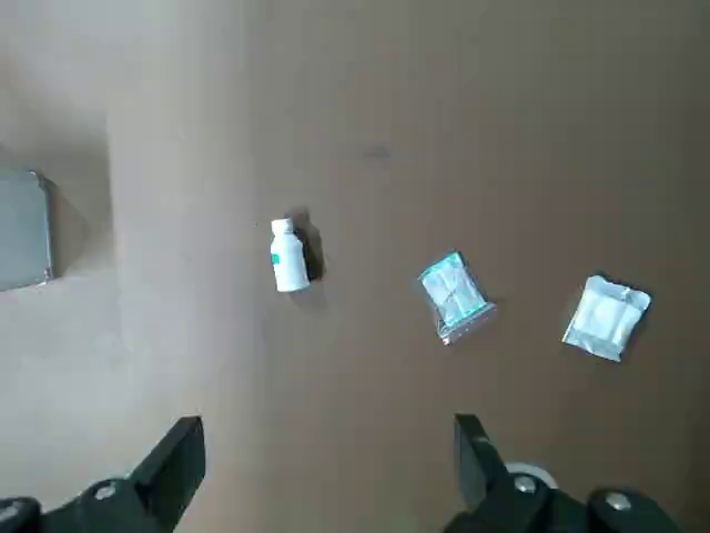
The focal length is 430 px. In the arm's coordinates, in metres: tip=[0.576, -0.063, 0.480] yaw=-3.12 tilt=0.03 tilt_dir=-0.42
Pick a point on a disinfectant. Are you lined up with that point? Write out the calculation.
Disinfectant: pixel (290, 258)
Spot straight below the gripper: (361, 272)
Offset right in the image ≈ -0.096 m
Offset up in the image ≈ 0.025 m
Image right, in the arm's axes = (cos(yaw), sin(yaw)) = (cos(-3.12), sin(-3.12)) = (-1.000, -0.022)
Image up, in the arm's axes = (-sin(yaw), cos(yaw)) = (0.022, -1.000)
Move = offset right × image right + offset up × image up = -0.096 × (-1.000, -0.022) + 0.025 × (0.022, -1.000) = (0.097, -0.023) m
New position = tip + move = (0.576, -0.063) + (0.097, -0.023) = (0.673, -0.086) m
Length of the move = √(0.097² + (-0.023)²) = 0.100 m
Lined up (within 0.02 m)? 0.100 ≥ 0.02, so no
